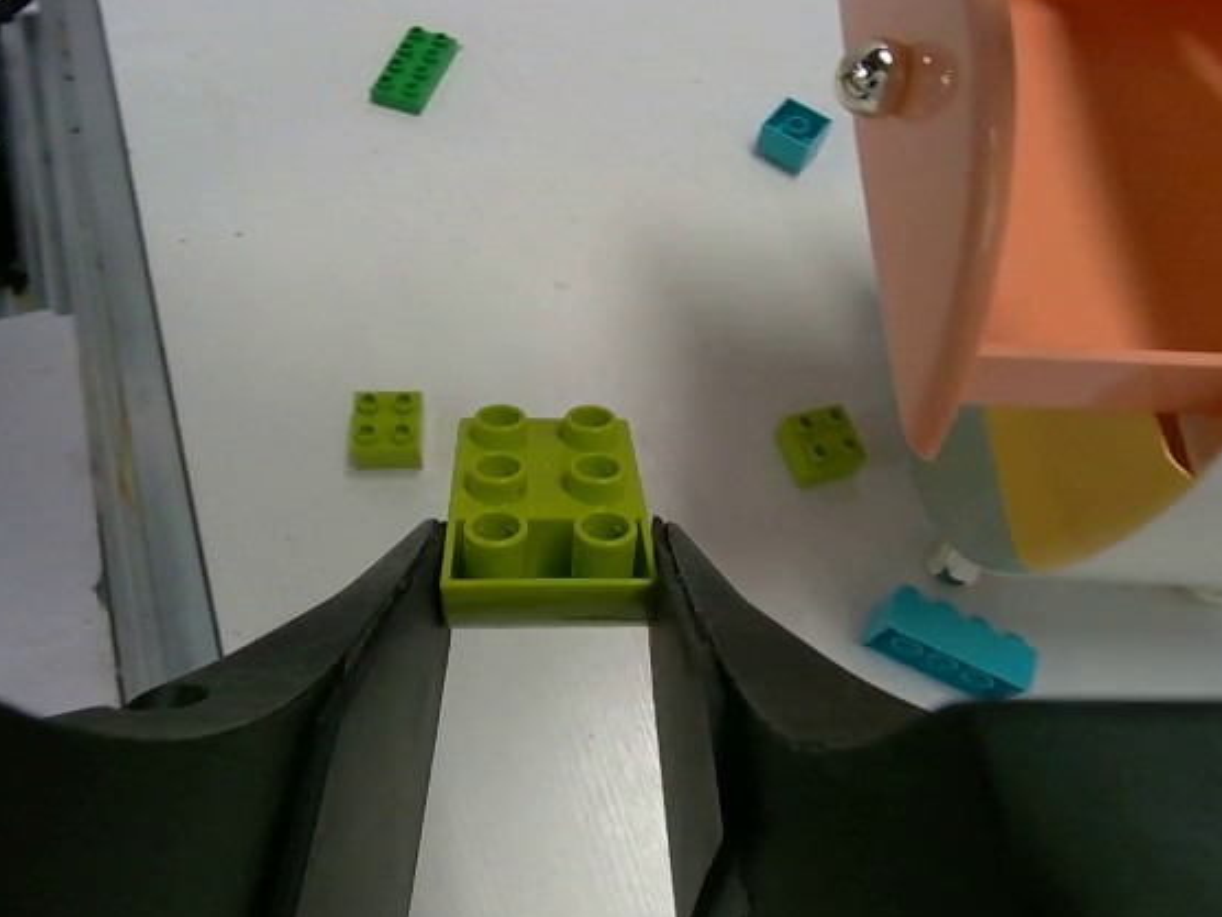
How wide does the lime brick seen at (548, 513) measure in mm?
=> 31 mm
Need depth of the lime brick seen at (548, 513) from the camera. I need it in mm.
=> 134 mm
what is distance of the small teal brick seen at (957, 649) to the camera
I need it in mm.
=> 356 mm
